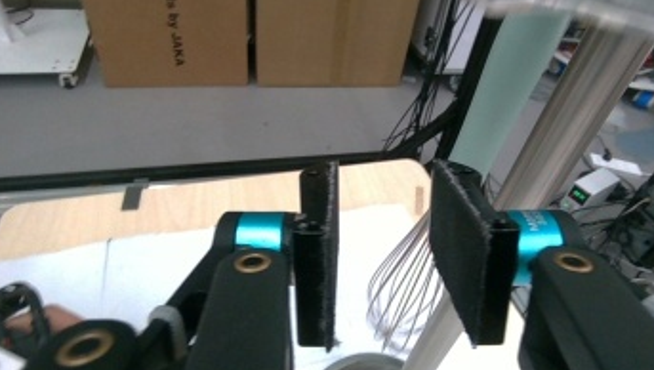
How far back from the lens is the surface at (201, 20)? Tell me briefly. The estimated depth of the surface at (201, 20) from the camera is 66.7 in.
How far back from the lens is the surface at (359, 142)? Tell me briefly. The estimated depth of the surface at (359, 142) from the camera is 68.0 in.
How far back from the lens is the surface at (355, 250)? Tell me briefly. The estimated depth of the surface at (355, 250) from the camera is 20.6 in.
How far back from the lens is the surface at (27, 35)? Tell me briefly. The estimated depth of the surface at (27, 35) from the camera is 74.4 in.
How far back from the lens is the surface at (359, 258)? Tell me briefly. The estimated depth of the surface at (359, 258) from the camera is 20.3 in.
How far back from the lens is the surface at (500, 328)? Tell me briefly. The estimated depth of the surface at (500, 328) from the camera is 3.2 in.
